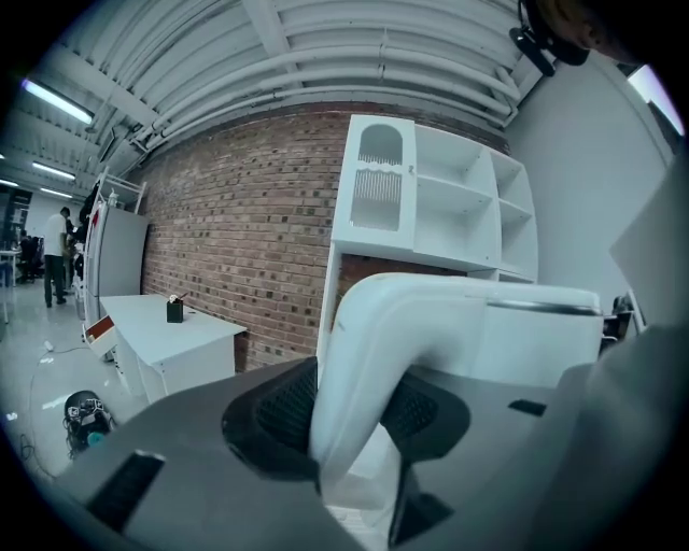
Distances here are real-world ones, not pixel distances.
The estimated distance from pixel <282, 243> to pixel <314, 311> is 18.1 inches.
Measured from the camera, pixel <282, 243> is 37.9 inches away.
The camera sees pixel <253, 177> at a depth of 39.7 inches.
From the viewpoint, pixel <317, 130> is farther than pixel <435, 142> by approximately 12.8 inches.
